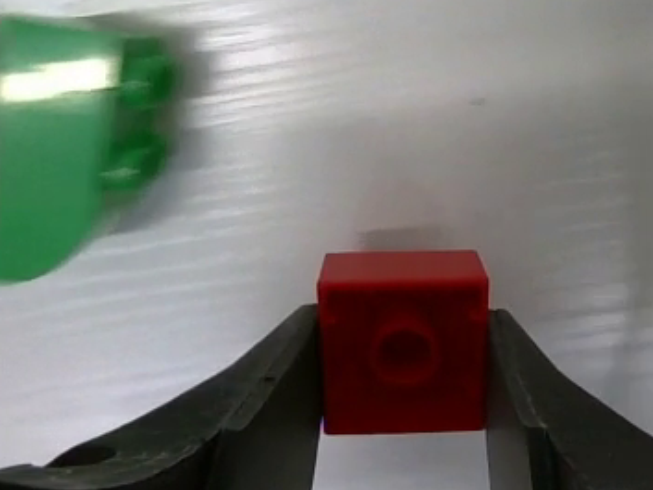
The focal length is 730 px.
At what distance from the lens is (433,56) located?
5.99 inches

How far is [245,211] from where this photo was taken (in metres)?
0.164

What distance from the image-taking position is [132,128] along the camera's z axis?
0.140 metres

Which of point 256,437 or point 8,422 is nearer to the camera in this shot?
point 256,437

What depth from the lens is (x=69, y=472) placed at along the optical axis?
0.234 feet

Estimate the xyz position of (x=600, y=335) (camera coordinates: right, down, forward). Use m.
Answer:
(0.065, 0.022, 0.166)

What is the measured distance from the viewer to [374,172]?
0.160 m

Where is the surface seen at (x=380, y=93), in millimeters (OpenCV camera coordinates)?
(12, -32, 155)

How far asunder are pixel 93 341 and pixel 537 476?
5.07 inches

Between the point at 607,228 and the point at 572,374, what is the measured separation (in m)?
0.037

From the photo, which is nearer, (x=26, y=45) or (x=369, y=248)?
(x=26, y=45)

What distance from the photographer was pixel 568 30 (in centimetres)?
14.8

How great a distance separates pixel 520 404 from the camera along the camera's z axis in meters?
0.091

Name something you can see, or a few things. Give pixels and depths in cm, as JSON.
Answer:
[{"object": "small red studded brick", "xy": [402, 355], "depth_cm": 13.7}]

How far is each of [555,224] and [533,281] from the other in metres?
0.014

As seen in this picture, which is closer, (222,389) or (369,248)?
(222,389)

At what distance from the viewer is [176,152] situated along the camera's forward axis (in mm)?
162

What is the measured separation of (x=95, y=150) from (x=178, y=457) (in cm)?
7.0
